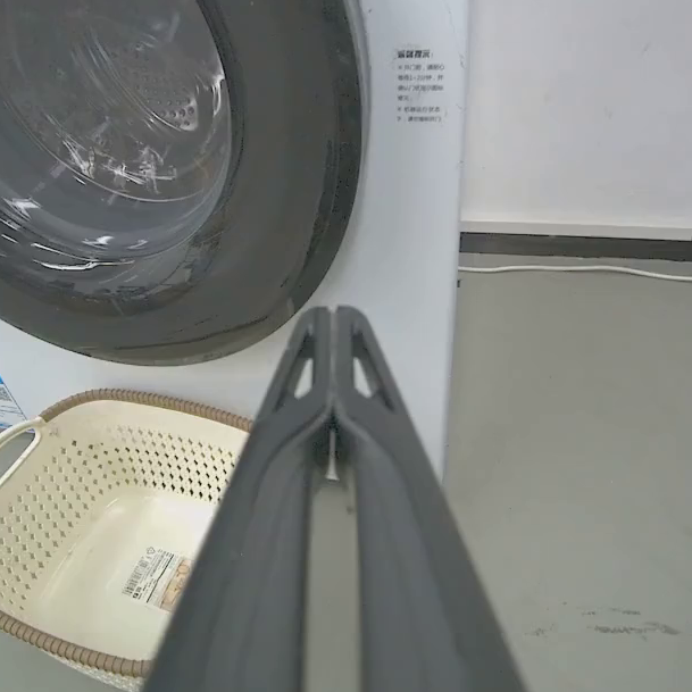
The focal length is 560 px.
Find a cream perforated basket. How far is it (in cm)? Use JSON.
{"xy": [61, 553], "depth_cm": 61.6}
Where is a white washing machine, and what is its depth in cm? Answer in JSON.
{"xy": [122, 78], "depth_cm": 44.4}
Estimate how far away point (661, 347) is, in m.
0.796
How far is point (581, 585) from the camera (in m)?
0.550
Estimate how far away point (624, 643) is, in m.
0.505
